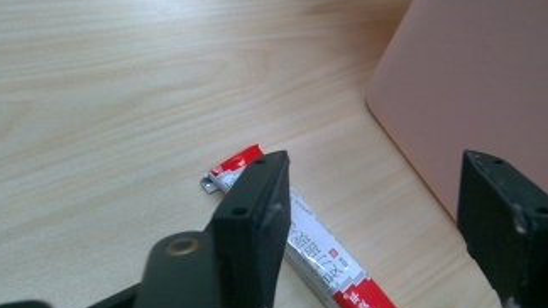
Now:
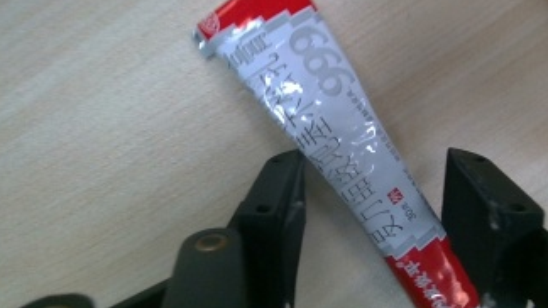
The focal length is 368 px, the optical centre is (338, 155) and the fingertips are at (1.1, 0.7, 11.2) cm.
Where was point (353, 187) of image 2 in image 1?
[307, 247]
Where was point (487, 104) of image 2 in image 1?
[389, 218]
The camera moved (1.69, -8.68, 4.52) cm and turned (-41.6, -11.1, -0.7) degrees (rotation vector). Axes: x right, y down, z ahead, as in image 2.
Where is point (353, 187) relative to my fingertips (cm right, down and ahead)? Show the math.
In image 1: (307, 247)
Lens distortion: small
Corrected for the turn = (307, 247) rotated by (41.6, 11.1, 0.7) degrees = (383, -38)
Shift in y = -38 - 187 = -225 px
Pixels from centre = -38 - 155 = -193 px
Depth = (focal length * move down - pixels from centre * move ahead) / shift = (368 * (-8.68) - (-193) * 4.52) / (-225) = (-3194.24 - (-872.36)) / (-225) = -2321.88 / (-225) = 10.3 cm
Right of the camera = (x - centre x) * depth / focal length = (353 - 338) * 10.3 / 368 = 0.4 cm
Down from the camera = (y - centre y) * depth / focal length = (187 - 155) * 10.3 / 368 = 0.9 cm
From the fingertips = (right, down, depth) - fingertips = (0.4, 0.9, 10.3) - (1.1, 0.7, 11.2) = (-0.7, 0.2, -0.9) cm
Would closing now pinch that exact spot? yes
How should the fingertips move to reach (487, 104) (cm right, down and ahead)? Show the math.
In image 1: (389, 218)
Lens distortion: small
Corrected for the turn = (389, 218) rotated by (41.6, 11.1, 0.7) degrees = (484, -78)
Shift in y = -78 - 104 = -182 px
Pixels from centre = -78 - 155 = -233 px
Depth = (focal length * move down - pixels from centre * move ahead) / shift = (368 * (-8.68) - (-233) * 4.52) / (-182) = (-3194.24 - (-1053.16)) / (-182) = -2141.08 / (-182) = 11.8 cm
Right of the camera = (x - centre x) * depth / focal length = (487 - 338) * 11.8 / 368 = 4.8 cm
Down from the camera = (y - centre y) * depth / focal length = (104 - 155) * 11.8 / 368 = -1.6 cm
From the fingertips = (right, down, depth) - fingertips = (4.8, -1.6, 11.8) - (1.1, 0.7, 11.2) = (3.7, -2.3, 0.6) cm
Would closing now pinch that exact spot? no
